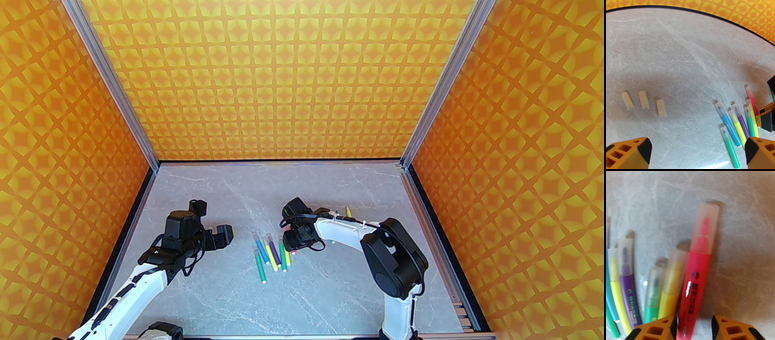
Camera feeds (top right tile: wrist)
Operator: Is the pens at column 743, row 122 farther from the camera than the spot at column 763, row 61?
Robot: No.
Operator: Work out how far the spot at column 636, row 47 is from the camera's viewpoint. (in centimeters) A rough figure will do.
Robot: 25
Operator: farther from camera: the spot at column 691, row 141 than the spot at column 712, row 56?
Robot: No.
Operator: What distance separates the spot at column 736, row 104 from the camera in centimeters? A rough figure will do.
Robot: 27
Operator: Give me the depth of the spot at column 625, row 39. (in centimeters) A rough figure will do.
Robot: 25
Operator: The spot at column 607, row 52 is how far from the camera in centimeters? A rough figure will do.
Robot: 22
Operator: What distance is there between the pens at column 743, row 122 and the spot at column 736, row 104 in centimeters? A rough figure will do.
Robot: 5
